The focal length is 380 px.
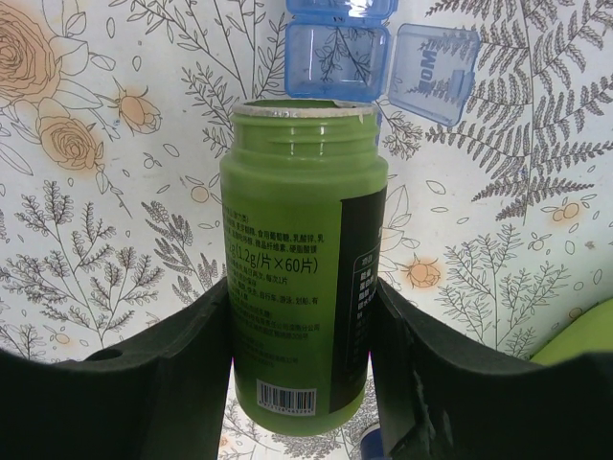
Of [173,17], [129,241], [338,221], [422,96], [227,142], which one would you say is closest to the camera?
[338,221]

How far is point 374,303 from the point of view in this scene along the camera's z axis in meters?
0.13

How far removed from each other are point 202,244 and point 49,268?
0.09 metres

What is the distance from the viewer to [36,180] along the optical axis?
188 mm

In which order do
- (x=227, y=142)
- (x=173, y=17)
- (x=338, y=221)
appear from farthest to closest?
(x=227, y=142), (x=173, y=17), (x=338, y=221)

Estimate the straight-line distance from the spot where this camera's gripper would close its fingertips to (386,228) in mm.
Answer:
73

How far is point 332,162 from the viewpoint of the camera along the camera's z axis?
9.1 centimetres

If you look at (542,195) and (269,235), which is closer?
(269,235)

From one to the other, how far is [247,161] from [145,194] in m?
0.12

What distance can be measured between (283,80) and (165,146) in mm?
65

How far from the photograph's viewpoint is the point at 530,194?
0.633 ft

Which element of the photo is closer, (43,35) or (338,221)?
(338,221)

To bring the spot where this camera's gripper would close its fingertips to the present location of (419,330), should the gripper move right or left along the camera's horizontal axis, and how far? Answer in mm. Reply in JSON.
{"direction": "right", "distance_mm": 28}

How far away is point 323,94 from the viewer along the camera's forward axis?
0.15m

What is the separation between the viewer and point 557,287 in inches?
8.85

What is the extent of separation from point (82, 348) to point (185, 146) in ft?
0.55

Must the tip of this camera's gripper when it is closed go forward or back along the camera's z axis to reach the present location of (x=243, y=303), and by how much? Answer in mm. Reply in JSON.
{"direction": "back", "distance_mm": 39}

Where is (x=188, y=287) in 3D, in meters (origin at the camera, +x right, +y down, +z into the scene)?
(-0.071, 0.032, 0.224)

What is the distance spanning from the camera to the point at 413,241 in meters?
0.21

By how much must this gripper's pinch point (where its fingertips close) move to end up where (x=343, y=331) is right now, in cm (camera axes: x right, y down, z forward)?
(1.2, 0.9, -3.9)

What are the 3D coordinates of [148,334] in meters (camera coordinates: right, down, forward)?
(-0.037, 0.023, 0.087)

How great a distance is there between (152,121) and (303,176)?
11.6 cm

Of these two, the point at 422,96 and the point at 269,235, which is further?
the point at 422,96

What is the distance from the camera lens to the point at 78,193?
7.55 inches

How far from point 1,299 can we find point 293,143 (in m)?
0.24

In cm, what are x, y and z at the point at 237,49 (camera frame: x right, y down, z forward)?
(-2.9, -7.8, 15.8)

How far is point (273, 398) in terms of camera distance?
0.12m
